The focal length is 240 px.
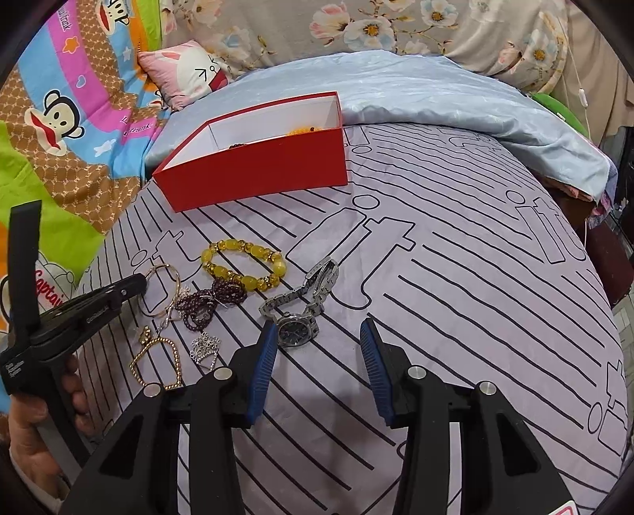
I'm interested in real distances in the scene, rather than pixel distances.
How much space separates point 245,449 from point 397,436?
9.1 centimetres

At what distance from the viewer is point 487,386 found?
0.206ft

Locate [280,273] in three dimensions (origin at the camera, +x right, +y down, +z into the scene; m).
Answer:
(-0.029, 0.005, 0.189)

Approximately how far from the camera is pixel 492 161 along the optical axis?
0.251m

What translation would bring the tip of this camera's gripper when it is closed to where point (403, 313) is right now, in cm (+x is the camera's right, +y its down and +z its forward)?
(5.6, -0.5, 2.6)

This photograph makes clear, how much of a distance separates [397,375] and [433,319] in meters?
0.085

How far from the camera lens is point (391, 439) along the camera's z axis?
0.358ft

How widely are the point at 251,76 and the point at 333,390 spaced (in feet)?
3.669

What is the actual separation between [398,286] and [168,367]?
18.7cm

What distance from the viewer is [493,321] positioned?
136 millimetres

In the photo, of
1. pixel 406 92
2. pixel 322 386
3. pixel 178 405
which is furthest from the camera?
pixel 406 92

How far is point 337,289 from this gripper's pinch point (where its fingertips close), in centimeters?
5.2

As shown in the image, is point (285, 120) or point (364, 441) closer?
point (364, 441)

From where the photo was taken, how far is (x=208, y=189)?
255mm

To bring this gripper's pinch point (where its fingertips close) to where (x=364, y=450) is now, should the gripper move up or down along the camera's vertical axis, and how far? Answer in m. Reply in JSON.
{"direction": "down", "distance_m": 0.067}

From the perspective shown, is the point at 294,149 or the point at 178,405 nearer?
the point at 178,405

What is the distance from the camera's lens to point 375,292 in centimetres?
16.9

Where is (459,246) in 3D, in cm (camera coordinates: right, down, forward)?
(11.6, -1.7, 17.8)

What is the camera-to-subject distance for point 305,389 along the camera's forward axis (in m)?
0.137

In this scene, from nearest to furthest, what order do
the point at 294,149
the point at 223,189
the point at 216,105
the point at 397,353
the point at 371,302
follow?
1. the point at 397,353
2. the point at 371,302
3. the point at 294,149
4. the point at 223,189
5. the point at 216,105

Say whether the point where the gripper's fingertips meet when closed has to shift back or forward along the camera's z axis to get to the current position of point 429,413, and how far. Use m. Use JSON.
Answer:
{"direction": "back", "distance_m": 0.073}

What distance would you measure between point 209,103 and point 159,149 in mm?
303

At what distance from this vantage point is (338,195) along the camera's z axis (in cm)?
24.0

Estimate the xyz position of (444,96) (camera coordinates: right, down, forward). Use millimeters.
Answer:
(258, -348, 364)

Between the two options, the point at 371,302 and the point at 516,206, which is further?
the point at 516,206

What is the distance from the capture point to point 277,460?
110mm

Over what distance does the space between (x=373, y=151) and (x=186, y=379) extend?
0.321 m
